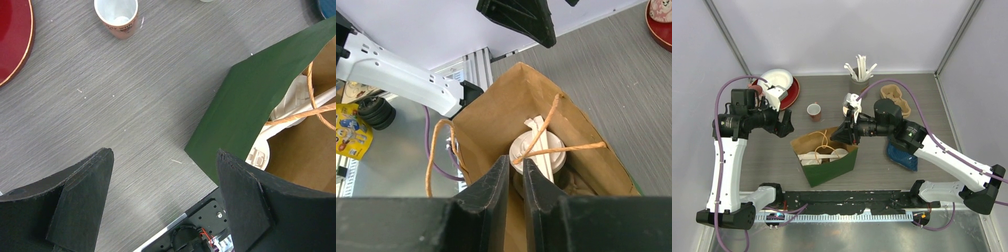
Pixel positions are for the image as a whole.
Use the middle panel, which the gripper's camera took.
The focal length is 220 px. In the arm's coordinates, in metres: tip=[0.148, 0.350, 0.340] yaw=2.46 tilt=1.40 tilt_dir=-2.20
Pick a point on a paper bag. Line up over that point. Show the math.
Paper bag: pixel (484, 114)
Where the gripper would land: (567, 226)
Offset right in the image ≈ -0.069 m
Offset up in the image ≈ 0.109 m
Image right, in the arm's axes = (cos(yaw), sin(yaw)) = (cos(2.46), sin(2.46)) = (-0.777, 0.630)
Image up, in the arm's axes = (-sin(yaw), cos(yaw)) = (-0.630, -0.777)
Move = offset right · image right + offset up · image up = -0.069 · (-0.777, 0.630) + 0.109 · (-0.630, -0.777) = (-0.015, -0.128) m
Target = tip + move = (0.148, 0.350) + (-0.015, -0.128) = (0.133, 0.222) m
Distance to move = √((-0.015)² + (-0.128)²) = 0.129 m
Lined up before the move (within 0.02 m)? 0.129 ≥ 0.02, so no
